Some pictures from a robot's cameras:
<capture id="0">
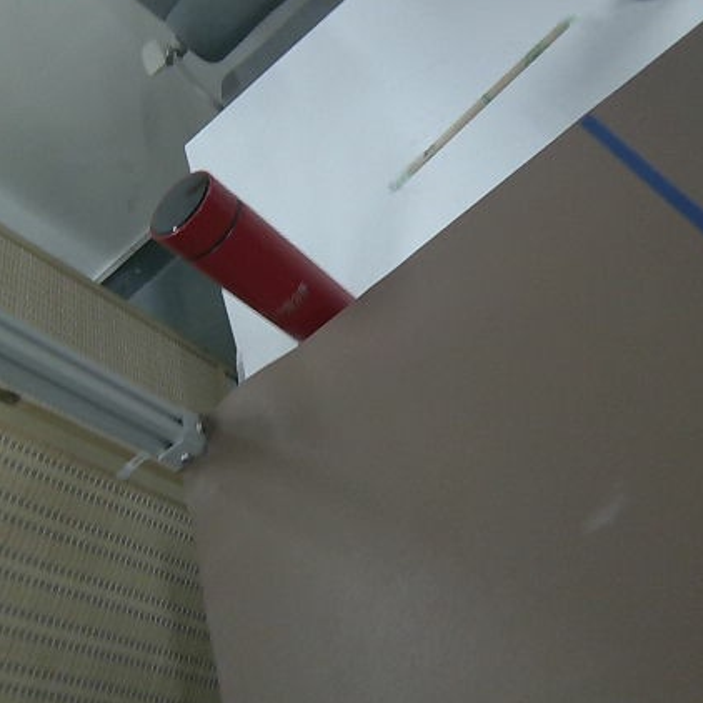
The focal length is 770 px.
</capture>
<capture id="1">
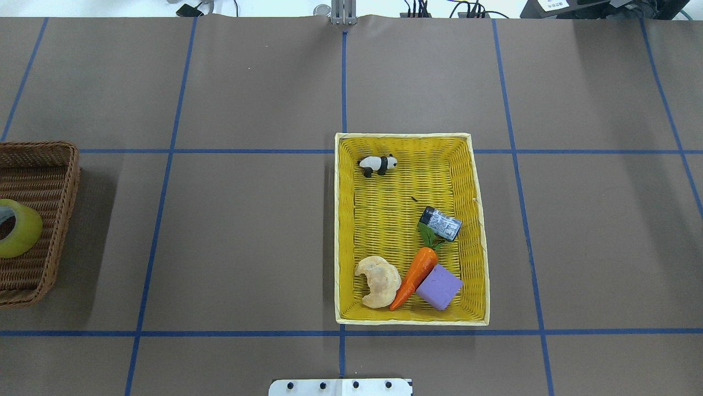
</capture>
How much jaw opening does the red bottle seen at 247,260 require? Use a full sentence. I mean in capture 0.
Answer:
To fit around the red bottle seen at 247,260, the fingers should spread 6.0cm.
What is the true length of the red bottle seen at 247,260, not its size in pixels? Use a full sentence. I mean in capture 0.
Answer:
The true length of the red bottle seen at 247,260, not its pixel size, is 15.6cm.
